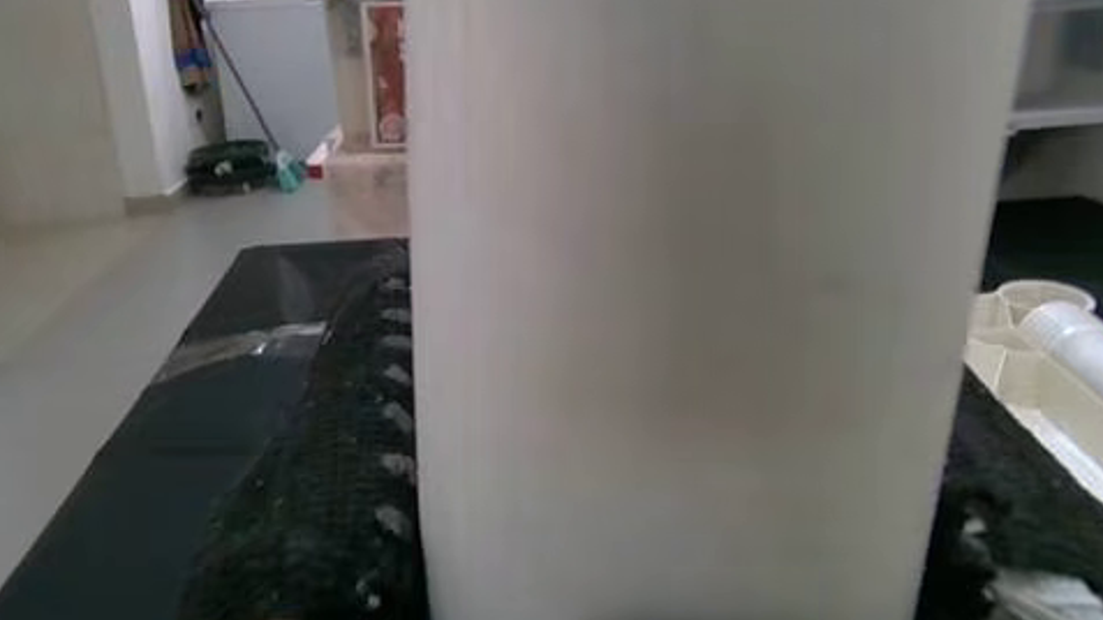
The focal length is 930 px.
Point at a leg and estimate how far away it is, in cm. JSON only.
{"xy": [711, 139], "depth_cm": 5.5}
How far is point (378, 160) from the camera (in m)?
1.094
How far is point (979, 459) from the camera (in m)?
0.065
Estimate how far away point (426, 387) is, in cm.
5.9
